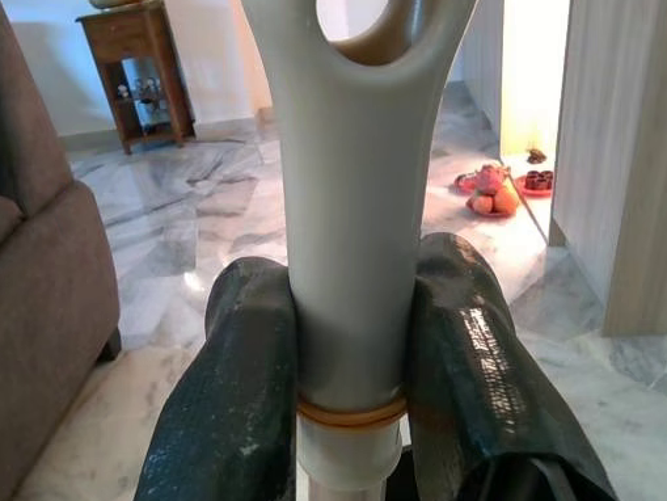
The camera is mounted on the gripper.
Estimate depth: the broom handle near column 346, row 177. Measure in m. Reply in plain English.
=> The broom handle near column 346, row 177 sits about 0.070 metres away.
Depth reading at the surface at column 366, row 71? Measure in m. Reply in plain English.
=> Depth: 0.064 metres.
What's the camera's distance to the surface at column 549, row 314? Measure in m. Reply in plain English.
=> Roughly 1.215 metres from the viewpoint.
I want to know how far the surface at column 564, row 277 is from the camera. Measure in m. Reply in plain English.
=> Estimated at 1.332 metres.
